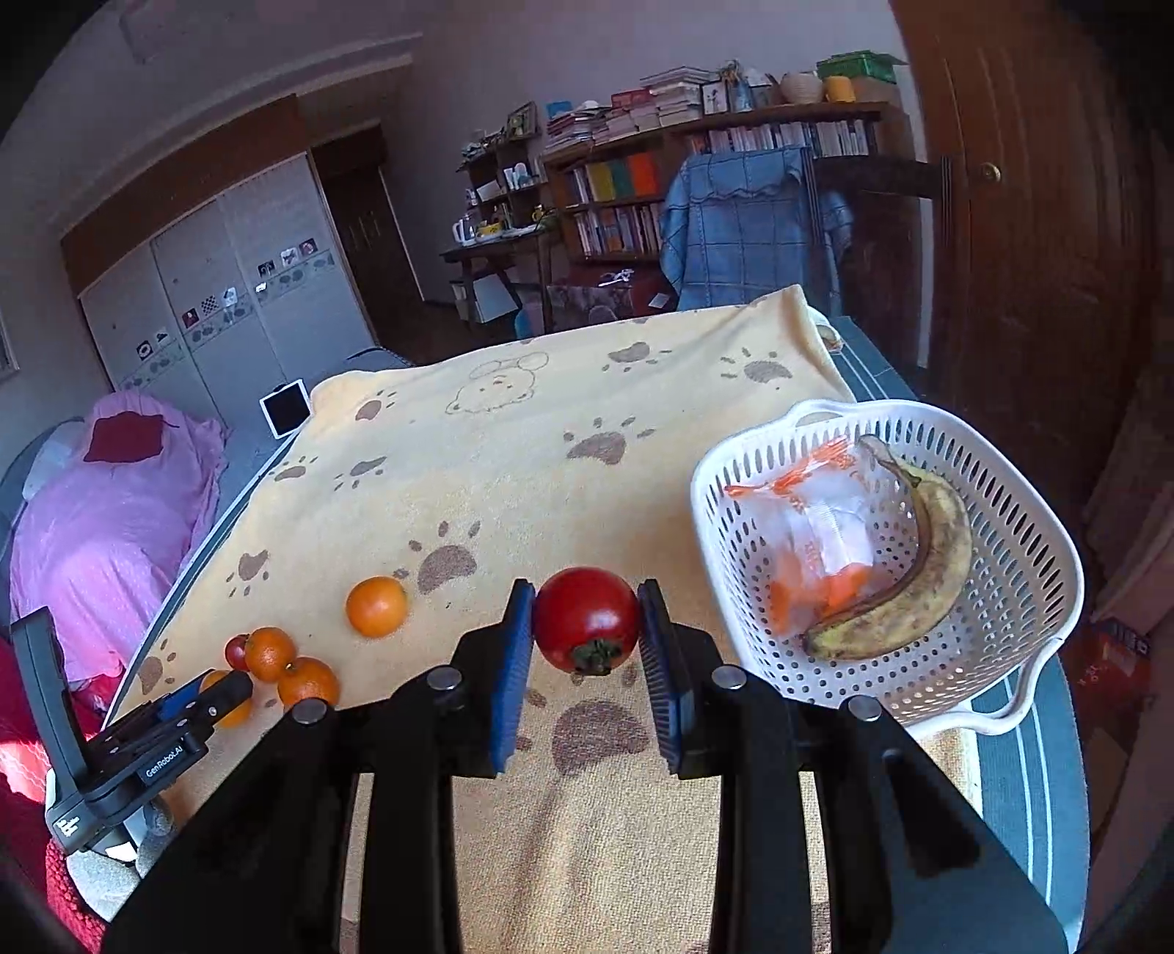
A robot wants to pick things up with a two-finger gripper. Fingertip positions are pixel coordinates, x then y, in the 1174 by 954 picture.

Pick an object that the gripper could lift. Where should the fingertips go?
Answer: [[338, 644], [434, 586]]

